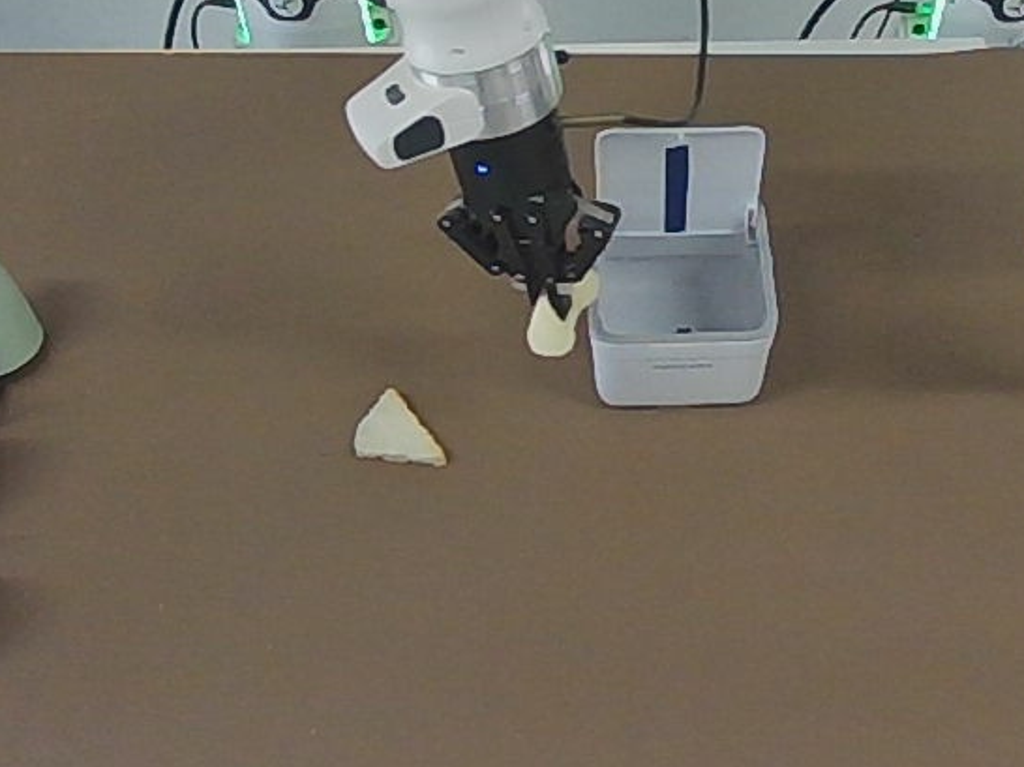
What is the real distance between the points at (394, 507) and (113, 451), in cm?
24.3
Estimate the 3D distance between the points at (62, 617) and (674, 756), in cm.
47.5
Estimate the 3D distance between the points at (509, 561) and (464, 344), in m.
0.209
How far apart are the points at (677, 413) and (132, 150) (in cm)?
61.3
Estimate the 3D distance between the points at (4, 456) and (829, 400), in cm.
69.2
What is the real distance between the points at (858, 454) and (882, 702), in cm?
20.2
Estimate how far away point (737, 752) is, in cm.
82.8
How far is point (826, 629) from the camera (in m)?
0.881
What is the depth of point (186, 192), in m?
1.116
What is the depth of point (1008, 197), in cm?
113.4
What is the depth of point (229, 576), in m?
0.897
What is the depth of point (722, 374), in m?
0.946
